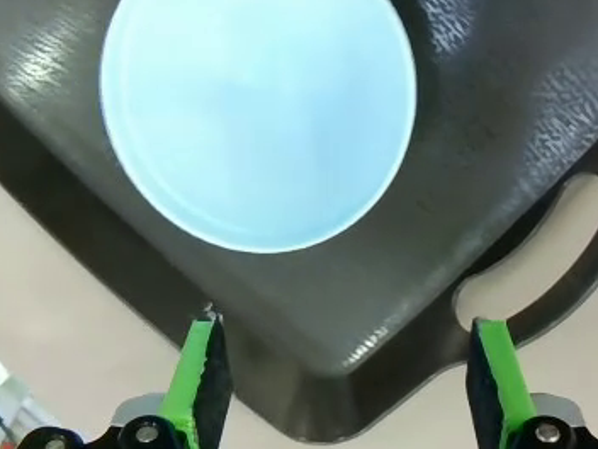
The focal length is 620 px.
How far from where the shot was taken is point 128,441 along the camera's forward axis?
0.341ft

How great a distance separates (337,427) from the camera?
0.288 meters

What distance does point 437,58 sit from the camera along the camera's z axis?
0.763 feet

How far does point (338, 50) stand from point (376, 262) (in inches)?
4.25

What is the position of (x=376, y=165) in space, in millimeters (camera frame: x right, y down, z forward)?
(25, -19, 201)

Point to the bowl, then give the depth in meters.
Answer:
(257, 85), 0.211 meters

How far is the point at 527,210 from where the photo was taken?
24.3 cm

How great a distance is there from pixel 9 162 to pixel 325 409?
0.202m

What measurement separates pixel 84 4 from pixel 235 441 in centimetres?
25.0

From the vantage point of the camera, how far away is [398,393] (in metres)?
0.270

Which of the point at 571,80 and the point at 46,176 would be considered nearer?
the point at 571,80

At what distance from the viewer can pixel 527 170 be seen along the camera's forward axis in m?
0.238

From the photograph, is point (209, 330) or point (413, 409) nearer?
point (209, 330)

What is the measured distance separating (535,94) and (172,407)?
182 mm

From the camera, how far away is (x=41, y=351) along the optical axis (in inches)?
14.57

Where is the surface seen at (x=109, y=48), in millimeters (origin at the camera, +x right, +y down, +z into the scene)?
(-70, -63, 212)

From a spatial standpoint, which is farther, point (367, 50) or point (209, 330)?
point (367, 50)

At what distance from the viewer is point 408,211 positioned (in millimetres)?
259
